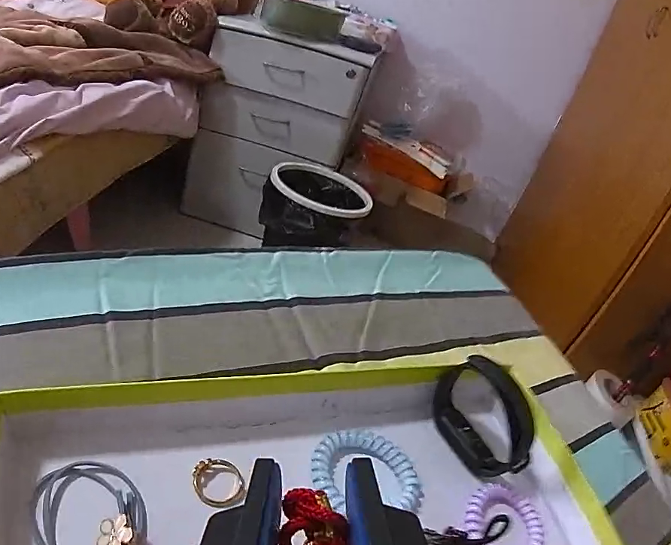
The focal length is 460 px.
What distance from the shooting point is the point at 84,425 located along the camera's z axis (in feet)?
0.557

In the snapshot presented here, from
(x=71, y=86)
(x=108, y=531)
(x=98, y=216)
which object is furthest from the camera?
(x=98, y=216)

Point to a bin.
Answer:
(314,203)

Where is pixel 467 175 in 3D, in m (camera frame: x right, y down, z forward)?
(0.450, -0.345, 1.527)

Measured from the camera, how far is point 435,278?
382 millimetres

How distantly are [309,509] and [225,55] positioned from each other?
1.135 meters

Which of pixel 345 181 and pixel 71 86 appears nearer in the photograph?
pixel 71 86

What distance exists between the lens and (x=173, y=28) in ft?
3.266

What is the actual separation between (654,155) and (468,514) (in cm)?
90.0

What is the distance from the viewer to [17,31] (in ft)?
2.672

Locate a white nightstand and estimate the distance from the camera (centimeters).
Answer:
(280,90), 107.5 centimeters

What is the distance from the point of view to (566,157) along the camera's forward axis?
1255mm

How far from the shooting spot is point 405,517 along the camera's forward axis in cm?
8.8

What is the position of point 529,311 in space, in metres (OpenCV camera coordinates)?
(0.523, 0.089, 1.165)

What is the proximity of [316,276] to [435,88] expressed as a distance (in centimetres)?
128.1

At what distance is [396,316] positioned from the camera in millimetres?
323

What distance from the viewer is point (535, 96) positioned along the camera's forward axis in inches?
54.76

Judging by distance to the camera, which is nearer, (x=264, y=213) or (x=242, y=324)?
(x=242, y=324)

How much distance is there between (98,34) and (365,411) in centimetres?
115.8

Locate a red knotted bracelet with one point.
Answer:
[311,538]
